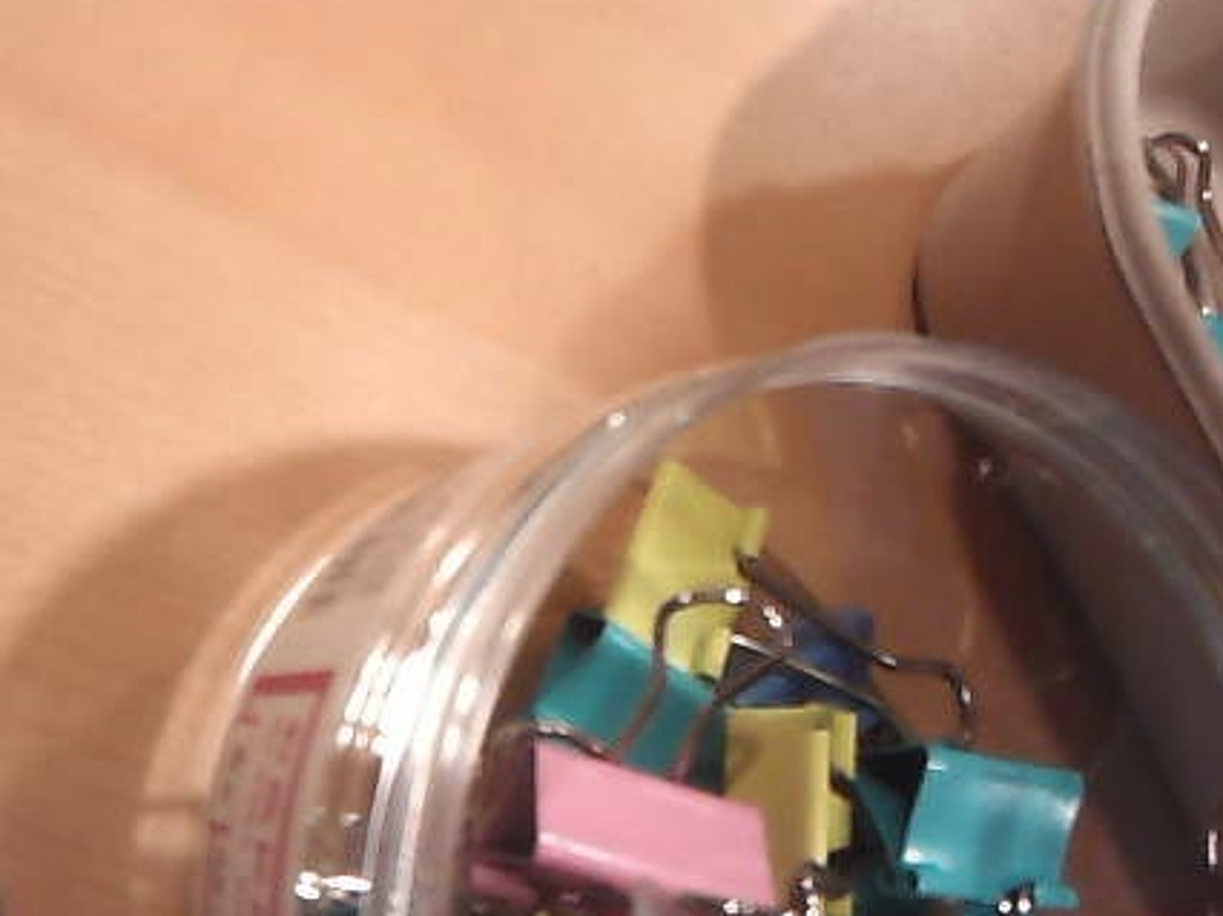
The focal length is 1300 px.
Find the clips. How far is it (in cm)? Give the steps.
Position in the image: (727, 805)
Edges: (502, 788), (770, 892)
Size in pixels = sqrt((770 - 502)**2 + (892 - 788)**2) = 287 px
Real size ~ 2.7 cm
Distance = focal length * real size / size in pixels = 1300 * 2.7 / 287 = 12.2 cm
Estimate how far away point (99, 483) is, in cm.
14.6
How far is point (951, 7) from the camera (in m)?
0.214
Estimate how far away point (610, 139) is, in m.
0.182
